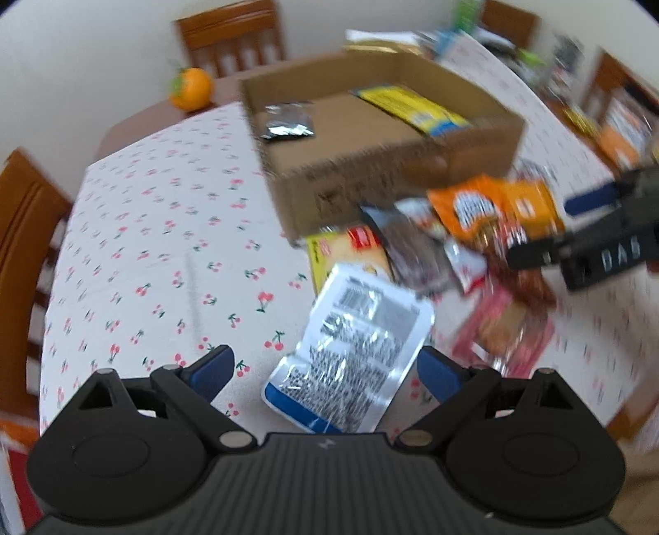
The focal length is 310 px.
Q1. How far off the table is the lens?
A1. 20.4 centimetres.

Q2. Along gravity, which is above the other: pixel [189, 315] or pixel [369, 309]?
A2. Pixel [369, 309].

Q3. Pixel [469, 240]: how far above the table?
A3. 2.4 centimetres.

